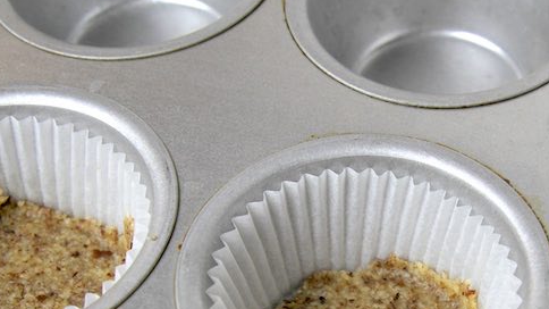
Question: Depth to the nut crust in paper liner at pixel column 352, row 243, please.
Answer: 31 centimeters

Question: Checking: how far is the muffin cup at pixel column 352, row 234 from my camera right now?
Answer: 31 centimeters

Question: How far away from the viewer does the spot at pixel column 64, row 255 sit?
Answer: 31 centimeters

Question: Please report the distance between the lens and the spot at pixel column 158, row 211.
Answer: 29 centimeters

Question: Report the depth value at the spot at pixel column 222, row 267.
Answer: 29 centimeters

